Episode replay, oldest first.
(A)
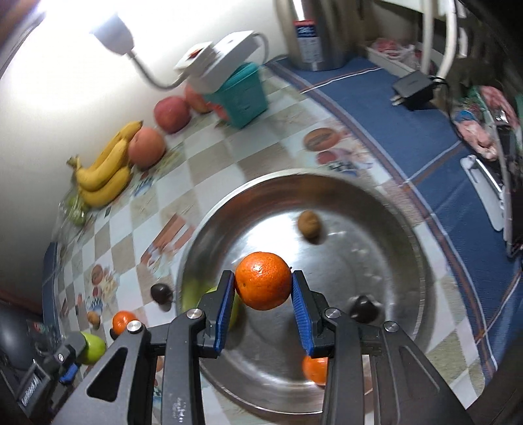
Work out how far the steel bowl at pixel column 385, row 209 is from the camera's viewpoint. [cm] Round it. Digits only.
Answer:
15
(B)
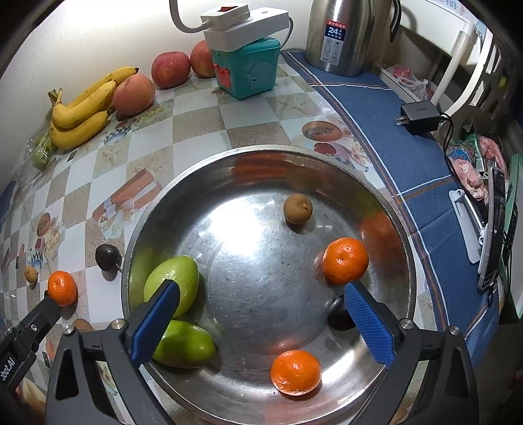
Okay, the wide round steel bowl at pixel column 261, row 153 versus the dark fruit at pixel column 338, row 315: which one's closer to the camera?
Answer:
dark fruit
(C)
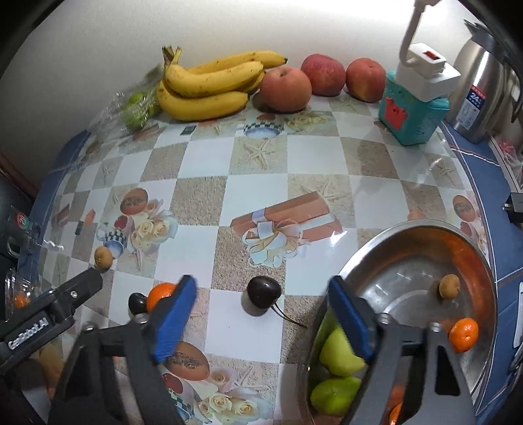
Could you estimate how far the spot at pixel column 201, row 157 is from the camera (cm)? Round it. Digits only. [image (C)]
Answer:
23
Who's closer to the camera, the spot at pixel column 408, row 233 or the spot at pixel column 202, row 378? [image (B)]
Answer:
spot at pixel column 202, row 378
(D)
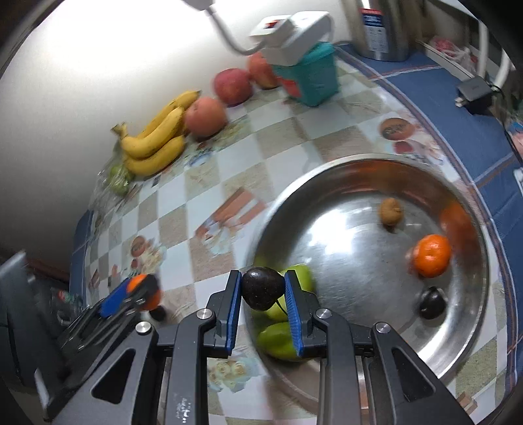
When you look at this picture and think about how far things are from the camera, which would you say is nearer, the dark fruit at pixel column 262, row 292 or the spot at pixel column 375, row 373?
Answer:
spot at pixel column 375, row 373
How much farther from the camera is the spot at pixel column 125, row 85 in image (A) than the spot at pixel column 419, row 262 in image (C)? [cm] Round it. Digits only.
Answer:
12
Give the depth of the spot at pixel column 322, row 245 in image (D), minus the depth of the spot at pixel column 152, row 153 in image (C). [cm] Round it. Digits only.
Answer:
-7
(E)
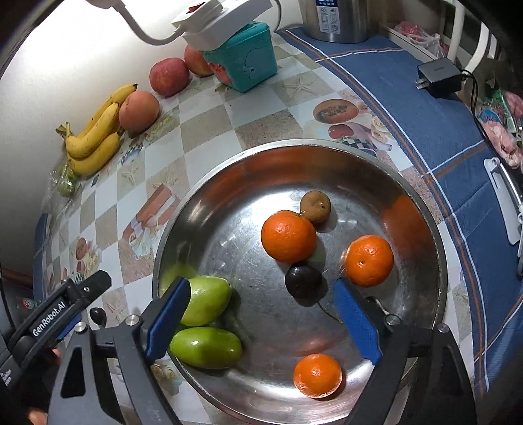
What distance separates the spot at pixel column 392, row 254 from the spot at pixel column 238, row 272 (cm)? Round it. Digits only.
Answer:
12
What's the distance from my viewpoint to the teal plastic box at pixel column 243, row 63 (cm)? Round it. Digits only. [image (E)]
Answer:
18
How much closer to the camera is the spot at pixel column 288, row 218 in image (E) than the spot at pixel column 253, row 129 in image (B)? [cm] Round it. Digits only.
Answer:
8
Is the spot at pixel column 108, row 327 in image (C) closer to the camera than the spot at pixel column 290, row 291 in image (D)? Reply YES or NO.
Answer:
NO
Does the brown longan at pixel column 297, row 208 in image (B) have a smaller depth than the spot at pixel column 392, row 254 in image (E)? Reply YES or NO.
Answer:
NO
